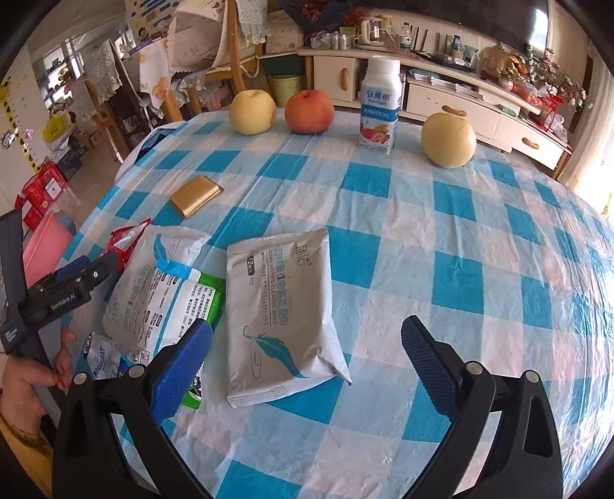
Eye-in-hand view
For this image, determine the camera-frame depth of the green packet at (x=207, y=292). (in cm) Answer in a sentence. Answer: The green packet at (x=207, y=292) sits 18.4 centimeters from the camera.
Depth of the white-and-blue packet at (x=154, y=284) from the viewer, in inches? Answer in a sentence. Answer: Looking through the camera, the white-and-blue packet at (x=154, y=284) is about 6.7 inches away.
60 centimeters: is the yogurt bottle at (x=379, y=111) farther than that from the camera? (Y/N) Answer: N
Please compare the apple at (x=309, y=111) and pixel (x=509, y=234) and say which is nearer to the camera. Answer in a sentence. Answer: Depth-wise, of the apple at (x=309, y=111) and pixel (x=509, y=234), the nearer is pixel (x=509, y=234).
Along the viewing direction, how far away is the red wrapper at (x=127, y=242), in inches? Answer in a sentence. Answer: Relative to the camera, the red wrapper at (x=127, y=242) sits at a depth of 8.6 inches.
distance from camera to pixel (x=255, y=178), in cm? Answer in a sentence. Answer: In this image, the depth of pixel (x=255, y=178) is roughly 28.7 centimeters.
